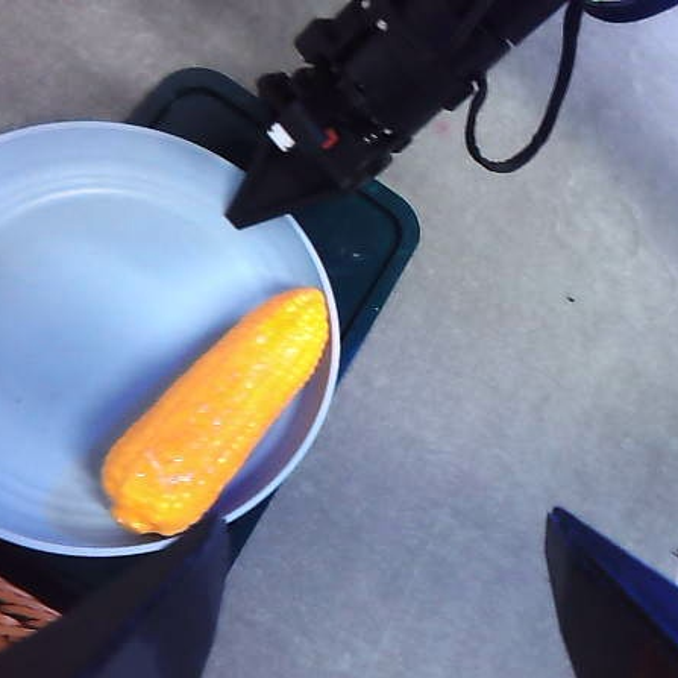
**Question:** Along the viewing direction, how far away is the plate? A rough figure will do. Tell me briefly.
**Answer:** It's roughly 13 inches from the lens.

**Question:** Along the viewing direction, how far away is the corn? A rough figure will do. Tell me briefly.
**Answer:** It's roughly 12 inches from the lens.

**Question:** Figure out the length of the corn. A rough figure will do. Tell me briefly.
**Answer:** Looks like 5 inches.

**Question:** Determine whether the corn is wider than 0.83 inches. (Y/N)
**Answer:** Y

